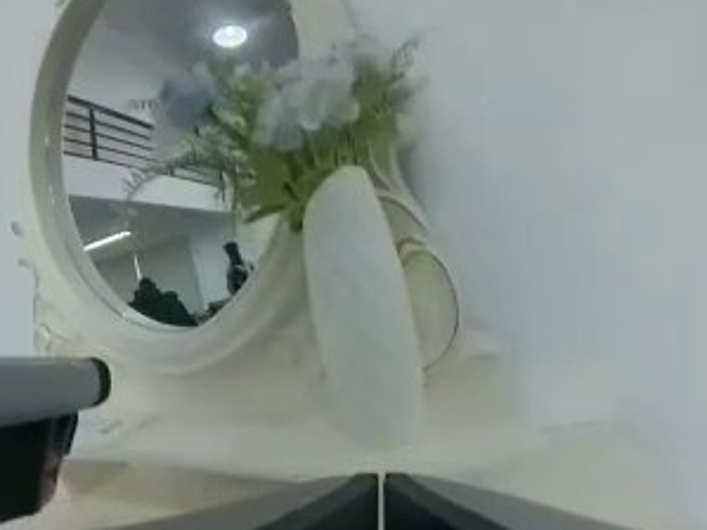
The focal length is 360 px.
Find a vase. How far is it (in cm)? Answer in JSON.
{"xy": [360, 304], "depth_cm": 23.6}
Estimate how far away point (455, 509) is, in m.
0.082
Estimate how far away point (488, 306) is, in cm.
35.2
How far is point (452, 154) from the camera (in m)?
0.330
